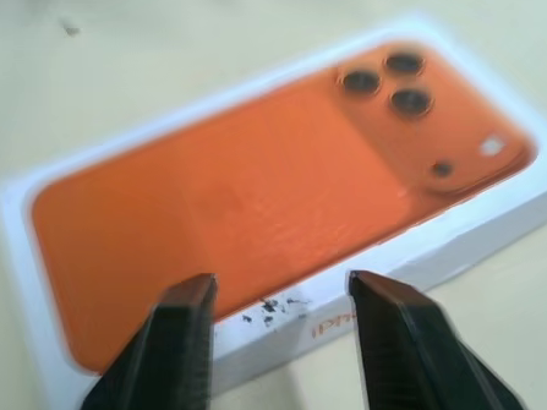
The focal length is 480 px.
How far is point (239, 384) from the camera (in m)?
0.140
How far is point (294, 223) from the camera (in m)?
0.136
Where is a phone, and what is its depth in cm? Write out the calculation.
Position in the image: (263, 193)
Opposite edges: (52, 288), (480, 95)
Span in the image = sqrt((480 - 52)^2 + (288 - 95)^2) = 470 px
Physical span: about 14.5 cm
Depth = focal length * physical span / span in the image = 480 * 14.5 / 470 = 14.8 cm
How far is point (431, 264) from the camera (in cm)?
13.8
